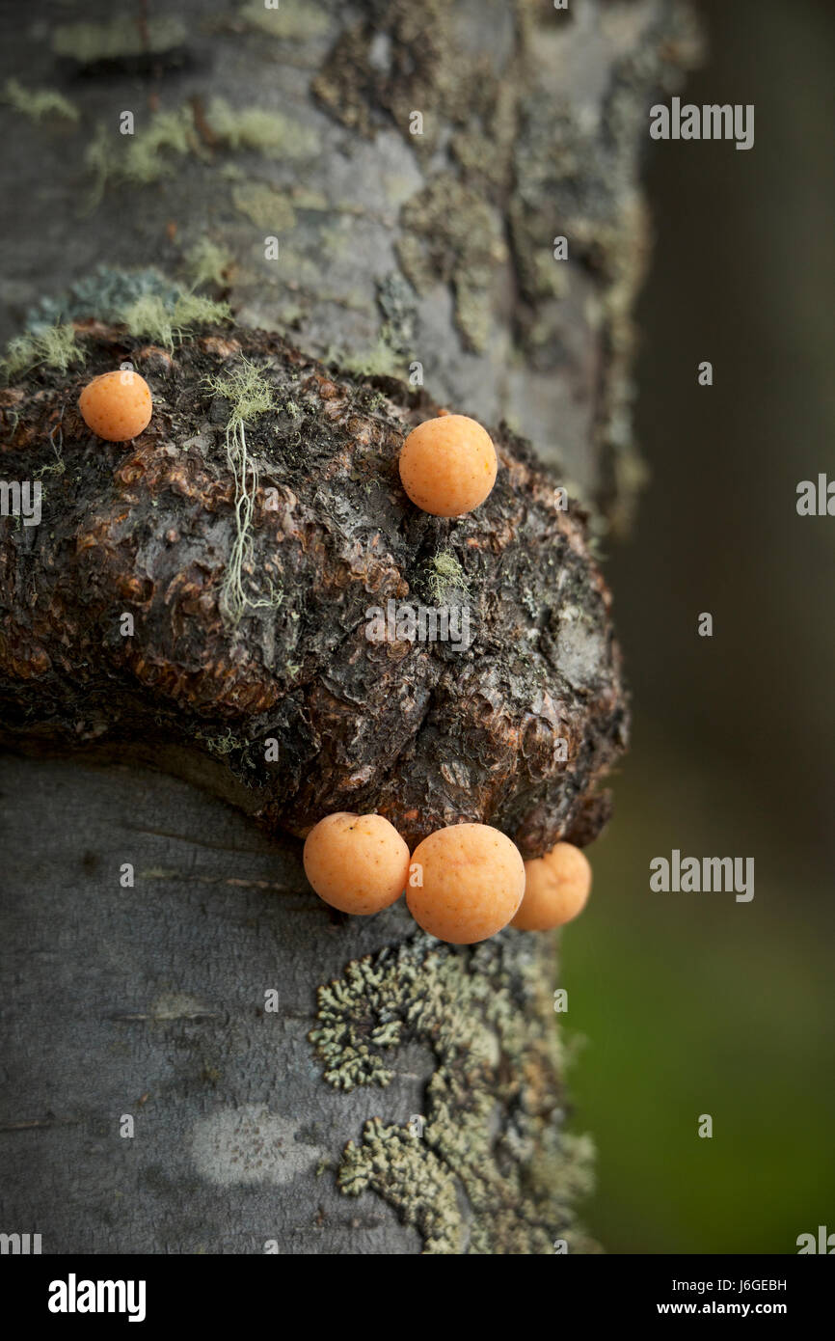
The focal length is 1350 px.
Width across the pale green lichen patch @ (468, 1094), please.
Approximately 0.057 m.
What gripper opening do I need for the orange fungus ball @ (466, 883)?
Approximately 0.025 m.
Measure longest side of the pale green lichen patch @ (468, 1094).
Approximately 0.080 m.
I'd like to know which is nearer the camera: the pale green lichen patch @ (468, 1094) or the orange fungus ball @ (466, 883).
The orange fungus ball.
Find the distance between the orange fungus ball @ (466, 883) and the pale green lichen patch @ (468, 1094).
Approximately 0.076 m.
